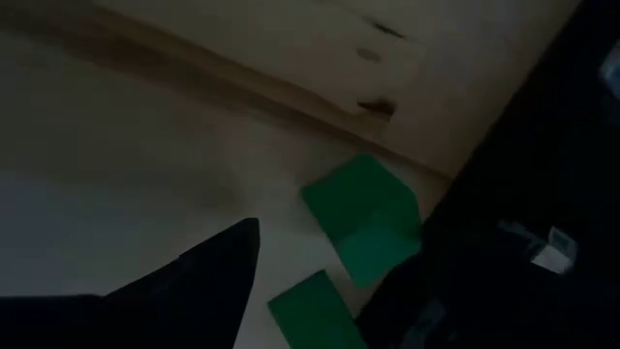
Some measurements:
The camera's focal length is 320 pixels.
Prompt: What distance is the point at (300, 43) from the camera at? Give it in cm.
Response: It's roughly 9.0cm from the lens.

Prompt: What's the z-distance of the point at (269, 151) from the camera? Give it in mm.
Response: Its depth is about 105mm.

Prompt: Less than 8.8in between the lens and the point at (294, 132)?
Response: Yes.

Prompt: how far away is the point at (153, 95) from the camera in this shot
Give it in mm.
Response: The camera is 85mm from the point at (153, 95).

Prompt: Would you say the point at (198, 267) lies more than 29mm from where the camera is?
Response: Yes.

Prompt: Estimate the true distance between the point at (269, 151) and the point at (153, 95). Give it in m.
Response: They're about 0.038m apart.

